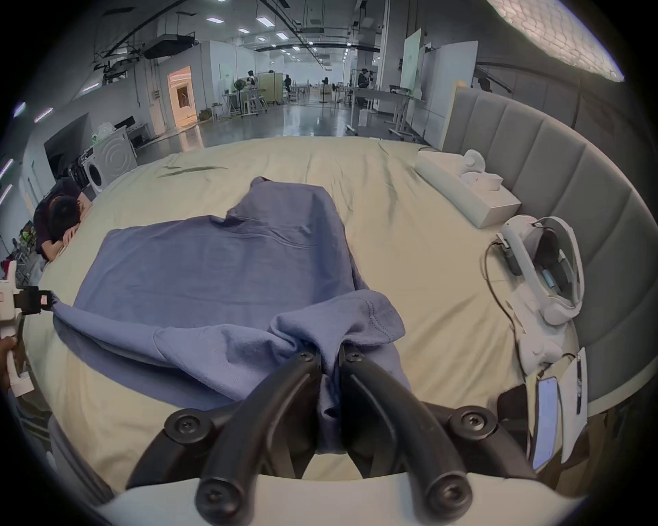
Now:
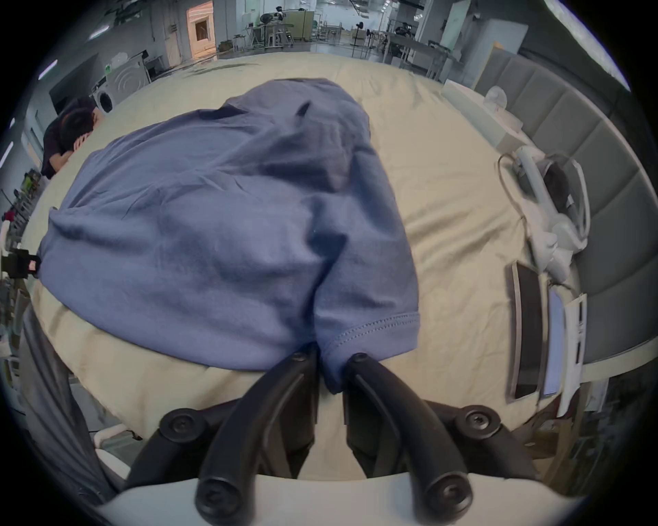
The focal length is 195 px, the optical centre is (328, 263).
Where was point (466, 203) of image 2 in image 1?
[447, 360]
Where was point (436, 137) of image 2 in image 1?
[417, 265]
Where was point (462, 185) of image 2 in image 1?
[445, 335]
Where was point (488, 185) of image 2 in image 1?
[474, 308]
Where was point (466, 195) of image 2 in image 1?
[449, 347]
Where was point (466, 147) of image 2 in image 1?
[451, 258]
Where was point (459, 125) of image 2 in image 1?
[440, 217]
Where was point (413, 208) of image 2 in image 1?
hidden
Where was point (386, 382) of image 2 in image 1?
on the gripper
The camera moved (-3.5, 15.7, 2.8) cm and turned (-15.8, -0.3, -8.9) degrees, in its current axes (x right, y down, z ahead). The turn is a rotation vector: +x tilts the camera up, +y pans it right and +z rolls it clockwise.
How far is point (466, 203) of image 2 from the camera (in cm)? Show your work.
In image 1: (447, 360)
Lens distortion: too large to triangulate
Depth: about 19.2 cm
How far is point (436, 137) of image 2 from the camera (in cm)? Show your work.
In image 1: (417, 265)
Lens distortion: too large to triangulate
Depth: about 24.8 cm
